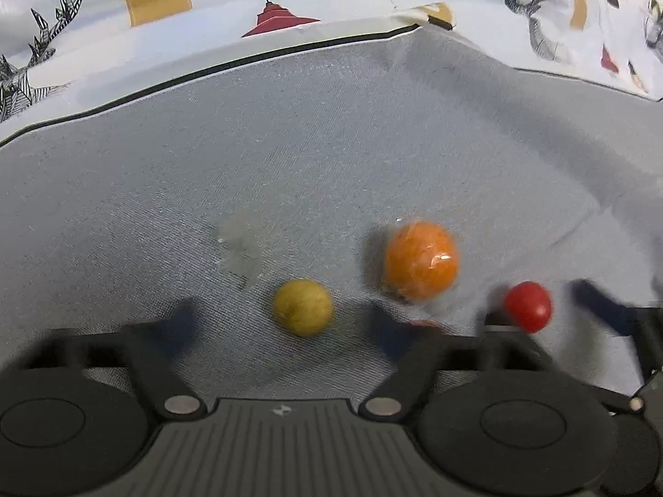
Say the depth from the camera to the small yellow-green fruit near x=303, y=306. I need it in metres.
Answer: 0.145 metres
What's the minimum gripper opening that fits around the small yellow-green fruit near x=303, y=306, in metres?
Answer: 0.028 metres
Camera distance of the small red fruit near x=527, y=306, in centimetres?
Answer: 14.6 centimetres
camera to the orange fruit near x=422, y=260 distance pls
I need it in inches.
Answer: 5.7 inches
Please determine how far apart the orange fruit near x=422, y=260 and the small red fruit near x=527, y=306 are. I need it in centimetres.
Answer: 7.4 centimetres
